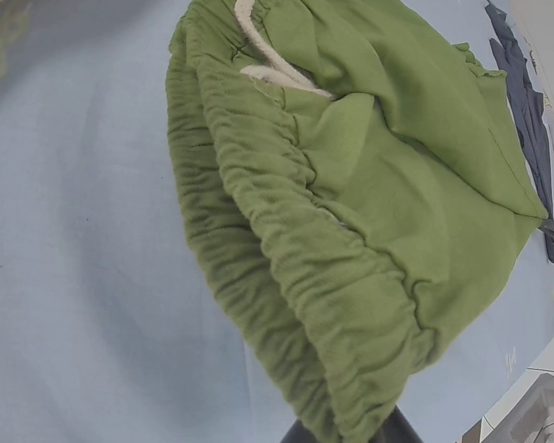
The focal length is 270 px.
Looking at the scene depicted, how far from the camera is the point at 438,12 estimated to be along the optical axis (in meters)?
0.300

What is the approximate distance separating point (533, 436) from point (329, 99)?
0.518 meters

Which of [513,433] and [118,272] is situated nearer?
[118,272]

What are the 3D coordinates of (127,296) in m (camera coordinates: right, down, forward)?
(-0.060, 0.027, 0.103)

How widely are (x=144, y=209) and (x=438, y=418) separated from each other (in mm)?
250

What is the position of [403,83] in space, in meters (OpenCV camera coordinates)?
(0.072, -0.088, 0.148)

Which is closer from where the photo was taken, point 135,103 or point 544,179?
point 135,103

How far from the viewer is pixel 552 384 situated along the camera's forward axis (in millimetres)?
277

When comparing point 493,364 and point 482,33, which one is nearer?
point 493,364

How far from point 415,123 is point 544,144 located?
0.695m

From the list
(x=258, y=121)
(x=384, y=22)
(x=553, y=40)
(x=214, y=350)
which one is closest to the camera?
(x=258, y=121)

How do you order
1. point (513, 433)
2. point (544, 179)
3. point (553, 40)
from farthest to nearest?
point (553, 40)
point (544, 179)
point (513, 433)

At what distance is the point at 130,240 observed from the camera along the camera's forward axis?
108mm

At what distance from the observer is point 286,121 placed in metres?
0.097

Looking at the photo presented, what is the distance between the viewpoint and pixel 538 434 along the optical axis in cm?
21.3

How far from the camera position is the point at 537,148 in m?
0.398

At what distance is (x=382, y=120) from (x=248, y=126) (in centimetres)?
10.0

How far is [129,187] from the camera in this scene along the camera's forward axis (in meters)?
0.111

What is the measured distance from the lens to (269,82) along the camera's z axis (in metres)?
0.105

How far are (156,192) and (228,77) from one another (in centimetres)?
5.5

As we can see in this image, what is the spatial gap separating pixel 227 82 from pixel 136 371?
112mm

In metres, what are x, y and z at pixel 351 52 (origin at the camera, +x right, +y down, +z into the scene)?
(0.033, -0.087, 0.125)

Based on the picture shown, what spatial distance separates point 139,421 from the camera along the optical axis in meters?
0.091
